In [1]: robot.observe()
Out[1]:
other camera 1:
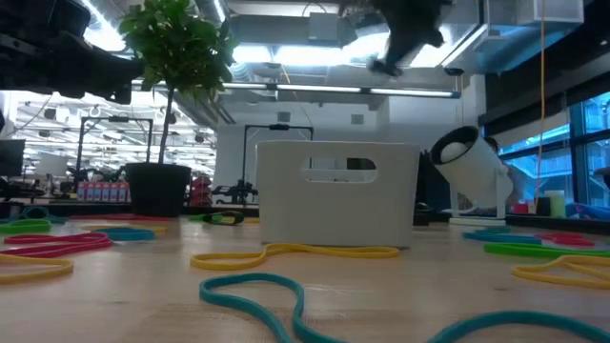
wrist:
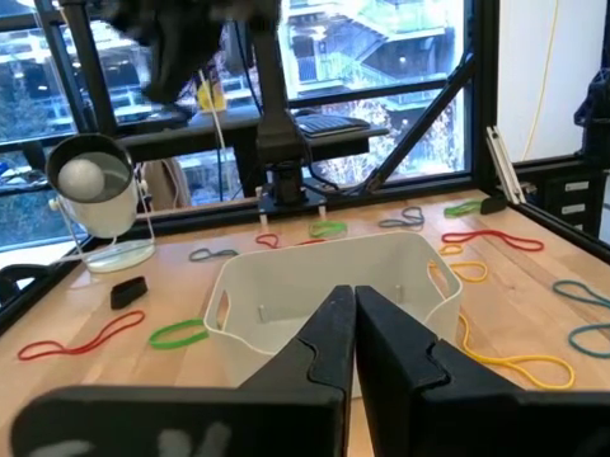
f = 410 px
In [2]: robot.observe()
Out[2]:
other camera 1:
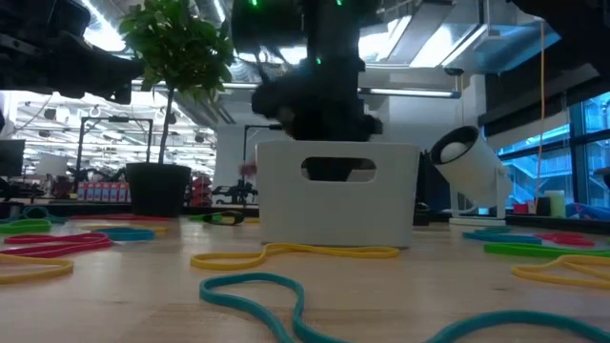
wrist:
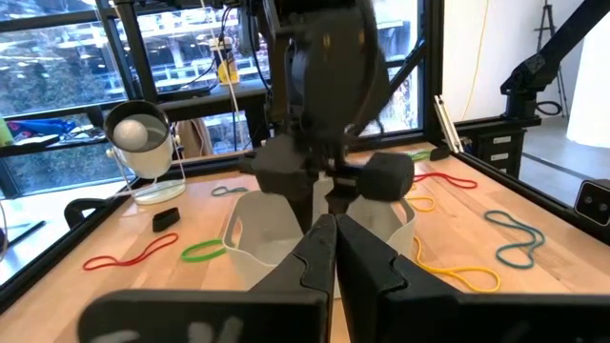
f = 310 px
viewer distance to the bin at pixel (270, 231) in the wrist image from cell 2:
428 mm
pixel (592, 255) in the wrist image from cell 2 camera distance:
329 mm
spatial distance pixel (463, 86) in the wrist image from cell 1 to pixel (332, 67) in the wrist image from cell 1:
2114 mm
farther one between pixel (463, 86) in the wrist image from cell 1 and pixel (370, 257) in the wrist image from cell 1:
pixel (463, 86) in the wrist image from cell 1
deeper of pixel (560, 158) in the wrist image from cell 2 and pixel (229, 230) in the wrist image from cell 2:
pixel (560, 158) in the wrist image from cell 2
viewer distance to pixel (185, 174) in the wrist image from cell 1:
2280 mm
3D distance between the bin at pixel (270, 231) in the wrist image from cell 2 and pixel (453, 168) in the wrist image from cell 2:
386 mm
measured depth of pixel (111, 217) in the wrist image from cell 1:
648 mm
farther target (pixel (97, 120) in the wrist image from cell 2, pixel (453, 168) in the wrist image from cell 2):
pixel (97, 120) in the wrist image from cell 2
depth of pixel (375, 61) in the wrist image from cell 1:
2663 mm
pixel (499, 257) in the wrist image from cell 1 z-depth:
504 mm
